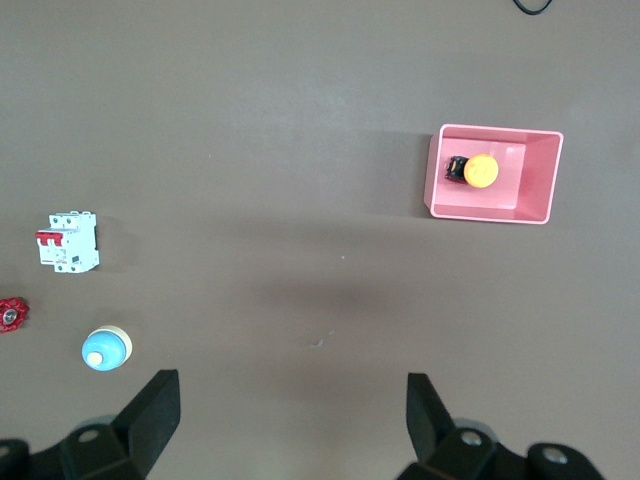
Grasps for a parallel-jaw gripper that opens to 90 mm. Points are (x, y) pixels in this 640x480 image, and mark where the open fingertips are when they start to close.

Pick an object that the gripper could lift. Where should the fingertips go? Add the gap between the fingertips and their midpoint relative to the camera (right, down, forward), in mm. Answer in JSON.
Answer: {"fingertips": [[35, 240], [96, 235]], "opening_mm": 83, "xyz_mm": [-336, -4, 502]}

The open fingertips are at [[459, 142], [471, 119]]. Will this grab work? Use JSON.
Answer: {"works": false, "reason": "off_balance"}

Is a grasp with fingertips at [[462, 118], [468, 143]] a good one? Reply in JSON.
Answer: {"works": true}

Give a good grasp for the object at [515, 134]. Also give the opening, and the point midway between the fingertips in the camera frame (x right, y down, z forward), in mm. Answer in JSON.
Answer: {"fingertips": [[489, 144], [492, 121]], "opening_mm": 27, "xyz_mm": [207, -134, 475]}

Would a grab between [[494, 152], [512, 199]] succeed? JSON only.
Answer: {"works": false, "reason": "slips"}

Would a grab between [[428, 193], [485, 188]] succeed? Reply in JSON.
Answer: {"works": false, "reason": "slips"}

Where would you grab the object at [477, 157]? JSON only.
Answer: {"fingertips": [[470, 195], [474, 146]]}

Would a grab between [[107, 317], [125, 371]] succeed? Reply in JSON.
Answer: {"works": true}

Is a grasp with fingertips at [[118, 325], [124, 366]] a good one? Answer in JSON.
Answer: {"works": true}

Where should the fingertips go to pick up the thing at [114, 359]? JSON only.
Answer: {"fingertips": [[90, 325], [129, 365]]}

